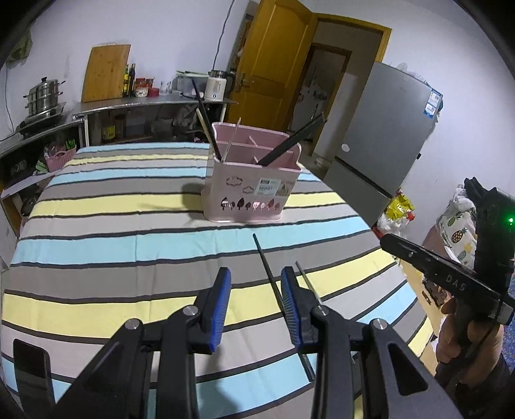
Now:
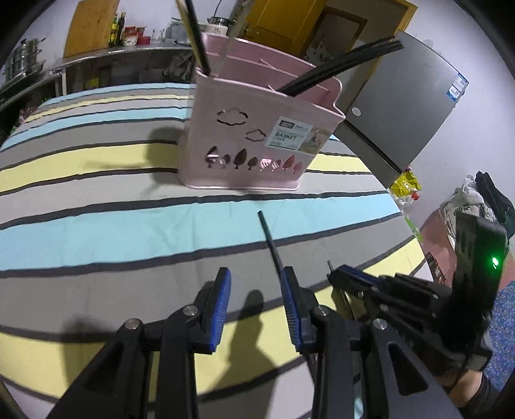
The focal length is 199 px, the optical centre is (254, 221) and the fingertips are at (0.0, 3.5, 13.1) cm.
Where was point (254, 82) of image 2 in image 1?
[244, 160]
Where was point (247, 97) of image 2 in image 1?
[241, 170]
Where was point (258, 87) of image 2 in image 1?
[246, 165]
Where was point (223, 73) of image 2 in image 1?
[228, 157]
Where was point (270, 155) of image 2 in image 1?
[258, 200]
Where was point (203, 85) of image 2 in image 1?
[217, 165]
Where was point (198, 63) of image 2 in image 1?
[212, 149]
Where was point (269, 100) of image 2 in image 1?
[253, 170]
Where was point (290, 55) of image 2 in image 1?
[269, 131]
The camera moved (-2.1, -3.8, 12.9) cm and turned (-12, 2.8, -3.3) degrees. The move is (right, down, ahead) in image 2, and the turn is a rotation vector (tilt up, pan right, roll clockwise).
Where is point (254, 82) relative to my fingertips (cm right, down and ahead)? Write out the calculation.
Match in image 1: (244, 160)
Lens distortion: too large to triangulate
Depth ≈ 15.3 cm
Right of the camera ≈ -0.1 cm
Down from the camera ≈ -13.1 cm
From the fingertips = (right, down, depth) - fingertips = (-0.1, -13.1, 15.3) - (0.0, 3.5, 13.1) = (-0.1, -16.6, 2.2) cm
If I closed now, would that point be between the fingertips? no
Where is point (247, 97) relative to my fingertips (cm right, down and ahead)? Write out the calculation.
Match in image 1: (241, 170)
Lens distortion: too large to triangulate
Depth ≈ 12.6 cm
Right of the camera ≈ -0.6 cm
Down from the camera ≈ -9.2 cm
From the fingertips = (right, down, depth) - fingertips = (-0.6, -9.2, 12.6) - (0.0, 3.5, 13.1) = (-0.6, -12.7, -0.5) cm
If I closed now, would that point be between the fingertips? no
